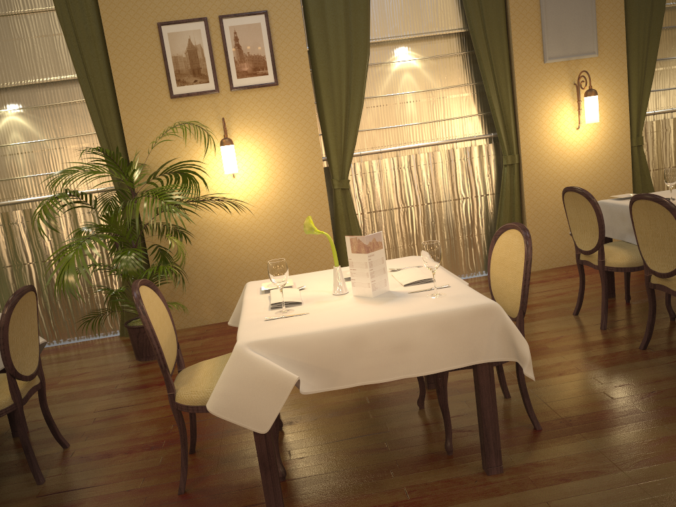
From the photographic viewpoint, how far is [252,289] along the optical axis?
9.94 ft

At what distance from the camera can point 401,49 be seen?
17.6ft

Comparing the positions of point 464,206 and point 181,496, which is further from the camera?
point 464,206

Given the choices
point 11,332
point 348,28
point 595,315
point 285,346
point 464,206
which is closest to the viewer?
point 285,346

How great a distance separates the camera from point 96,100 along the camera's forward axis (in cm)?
493

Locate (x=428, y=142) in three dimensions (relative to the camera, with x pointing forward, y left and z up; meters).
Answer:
(5.54, -0.85, 1.05)

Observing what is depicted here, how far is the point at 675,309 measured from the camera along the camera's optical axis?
160 inches

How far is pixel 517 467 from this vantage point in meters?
2.47

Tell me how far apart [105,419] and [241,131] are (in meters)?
2.65

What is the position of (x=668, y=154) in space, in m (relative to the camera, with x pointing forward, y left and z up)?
(5.80, -3.27, 0.98)

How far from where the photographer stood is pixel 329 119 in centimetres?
519

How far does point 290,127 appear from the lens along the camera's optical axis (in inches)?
202

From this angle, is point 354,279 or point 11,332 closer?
point 354,279

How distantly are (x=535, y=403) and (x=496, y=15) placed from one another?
12.0 feet

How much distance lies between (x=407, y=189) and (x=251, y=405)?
3721 mm

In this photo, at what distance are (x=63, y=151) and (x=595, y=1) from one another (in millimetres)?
4934

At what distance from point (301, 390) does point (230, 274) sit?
3.22m

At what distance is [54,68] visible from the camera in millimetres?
4955

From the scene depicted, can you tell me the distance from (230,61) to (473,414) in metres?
3.55

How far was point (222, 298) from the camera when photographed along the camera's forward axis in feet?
17.4

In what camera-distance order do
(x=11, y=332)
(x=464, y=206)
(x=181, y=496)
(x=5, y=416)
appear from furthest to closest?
(x=464, y=206)
(x=5, y=416)
(x=11, y=332)
(x=181, y=496)

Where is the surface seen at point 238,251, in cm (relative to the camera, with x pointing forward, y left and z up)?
(526, 89, 1)

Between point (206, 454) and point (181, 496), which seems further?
point (206, 454)
